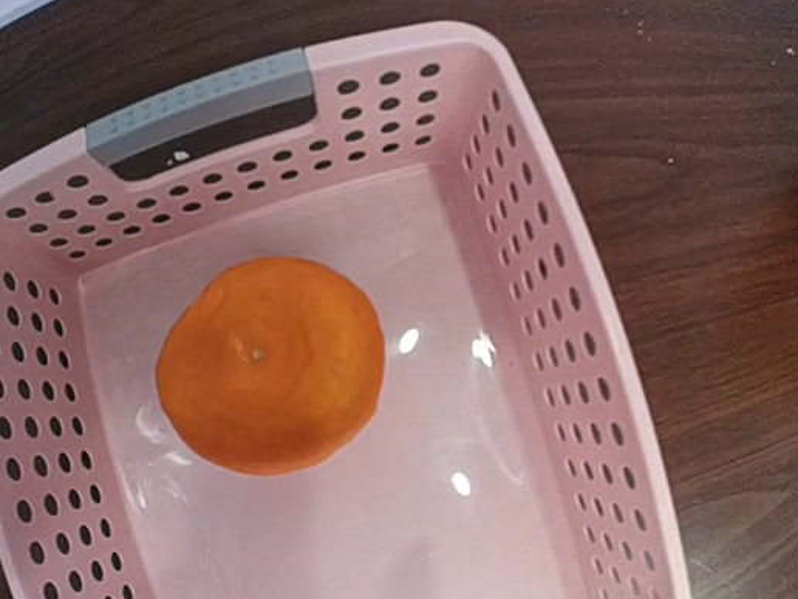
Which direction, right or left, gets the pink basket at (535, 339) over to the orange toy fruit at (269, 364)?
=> Left.
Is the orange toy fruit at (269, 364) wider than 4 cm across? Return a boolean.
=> True
